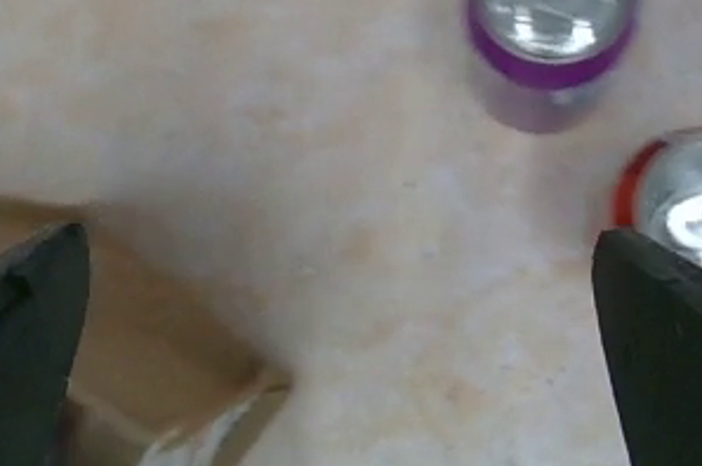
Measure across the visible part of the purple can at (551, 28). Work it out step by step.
Actual size ≈ 5.9 cm
Edge pixels: (469, 28), (634, 28)
Apparent size = 634 - 469 = 165 px
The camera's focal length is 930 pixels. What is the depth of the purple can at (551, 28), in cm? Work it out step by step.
Depth = focal length * actual size / apparent size = 930 * 5.9 / 165 = 33.3 cm
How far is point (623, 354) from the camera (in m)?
0.132
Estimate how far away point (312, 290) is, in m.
0.435
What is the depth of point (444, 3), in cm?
45.5
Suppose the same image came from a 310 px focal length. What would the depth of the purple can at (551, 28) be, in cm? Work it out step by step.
Depth = focal length * actual size / apparent size = 310 * 5.9 / 165 = 11.1 cm
